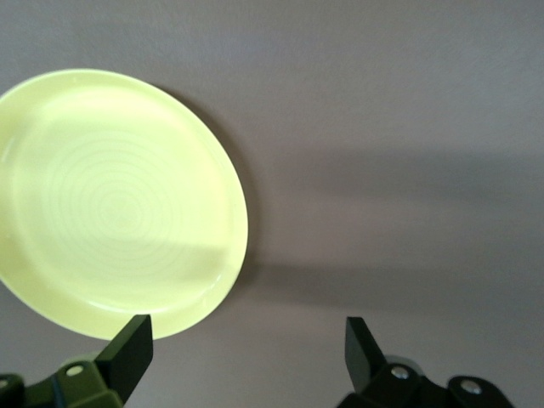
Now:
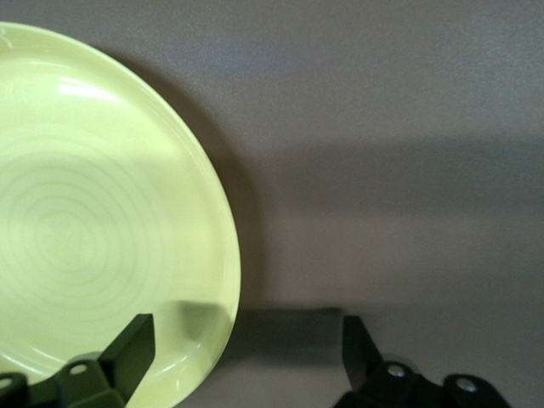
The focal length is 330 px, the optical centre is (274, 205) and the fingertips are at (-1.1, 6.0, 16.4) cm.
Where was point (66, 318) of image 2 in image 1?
[118, 266]
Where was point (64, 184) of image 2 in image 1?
[122, 173]
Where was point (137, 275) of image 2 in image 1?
[171, 237]
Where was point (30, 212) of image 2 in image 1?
[95, 192]
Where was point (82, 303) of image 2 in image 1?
[130, 256]
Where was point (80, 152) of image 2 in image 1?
[131, 149]
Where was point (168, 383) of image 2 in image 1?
[199, 303]
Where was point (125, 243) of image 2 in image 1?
[164, 213]
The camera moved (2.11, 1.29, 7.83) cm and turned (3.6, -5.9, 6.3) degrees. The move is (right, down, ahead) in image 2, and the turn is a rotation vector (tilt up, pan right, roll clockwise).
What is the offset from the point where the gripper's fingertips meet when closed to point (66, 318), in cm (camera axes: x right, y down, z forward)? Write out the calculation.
In image 1: (118, 266)
Lens distortion: small
Corrected for the turn = (118, 266) rotated by (-3.6, 5.9, -6.3) degrees = (164, 299)
Disparity in x = 164 - 66 = 98 px
Pixels from centre = 164 - 274 = -110 px
Depth = (focal length * move right - pixels from centre * move ahead) / disparity = (330 * 2.11 - (-110) * 7.83) / 98 = (696.3 - (-861.3)) / 98 = 1557.6 / 98 = 15.9 cm
Right of the camera = (x - centre x) * depth / focal length = (66 - 274) * 15.9 / 330 = -10.0 cm
Down from the camera = (y - centre y) * depth / focal length = (318 - 205) * 15.9 / 330 = 5.4 cm
Offset = (right, down, depth) - fingertips = (-10.0, 5.4, 15.9) - (-1.1, 6.0, 16.4) = (-8.9, -0.6, -0.5) cm
Would closing now pinch that exact spot? no
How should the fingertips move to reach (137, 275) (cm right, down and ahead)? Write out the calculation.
In image 1: (171, 237)
Lens distortion: small
Corrected for the turn = (171, 237) rotated by (-3.6, 5.9, -6.3) degrees = (212, 266)
Disparity in x = 212 - 137 = 75 px
Pixels from centre = 212 - 274 = -62 px
Depth = (focal length * move right - pixels from centre * move ahead) / disparity = (330 * 2.11 - (-62) * 7.83) / 75 = (696.3 - (-485.46)) / 75 = 1181.76 / 75 = 15.8 cm
Right of the camera = (x - centre x) * depth / focal length = (137 - 274) * 15.8 / 330 = -6.6 cm
Down from the camera = (y - centre y) * depth / focal length = (275 - 205) * 15.8 / 330 = 3.4 cm
Offset = (right, down, depth) - fingertips = (-6.6, 3.4, 15.8) - (-1.1, 6.0, 16.4) = (-5.5, -2.6, -0.6) cm
Would closing now pinch that exact spot? no
